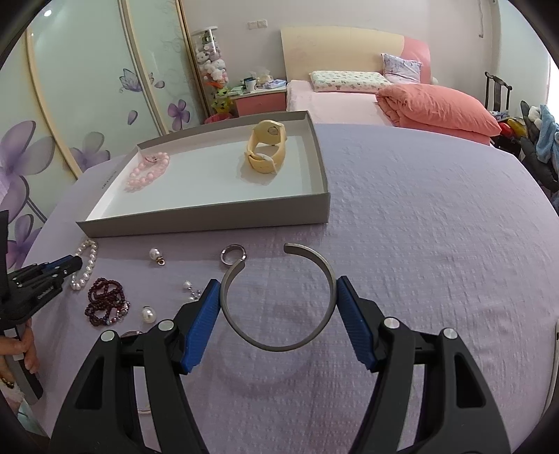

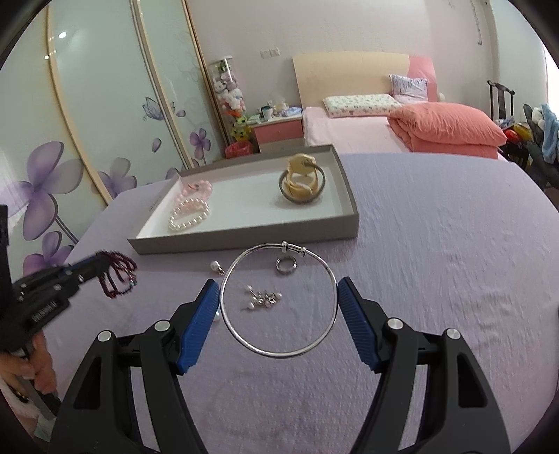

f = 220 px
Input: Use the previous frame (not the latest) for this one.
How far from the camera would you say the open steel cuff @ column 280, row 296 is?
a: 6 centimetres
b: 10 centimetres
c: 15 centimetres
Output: c
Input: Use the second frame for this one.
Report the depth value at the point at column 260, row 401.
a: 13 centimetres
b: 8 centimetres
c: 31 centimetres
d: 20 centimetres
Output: a
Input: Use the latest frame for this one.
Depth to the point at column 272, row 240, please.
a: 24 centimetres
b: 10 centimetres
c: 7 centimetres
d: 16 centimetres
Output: a
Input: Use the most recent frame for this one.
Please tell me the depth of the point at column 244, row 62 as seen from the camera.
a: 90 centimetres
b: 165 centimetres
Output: b
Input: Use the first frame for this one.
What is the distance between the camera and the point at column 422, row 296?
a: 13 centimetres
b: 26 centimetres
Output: a
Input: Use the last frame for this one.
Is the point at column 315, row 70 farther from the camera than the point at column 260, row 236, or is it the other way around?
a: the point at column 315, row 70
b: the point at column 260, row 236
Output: a
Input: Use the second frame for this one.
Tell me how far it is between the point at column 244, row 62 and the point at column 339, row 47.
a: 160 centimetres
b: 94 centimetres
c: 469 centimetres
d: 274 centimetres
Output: b
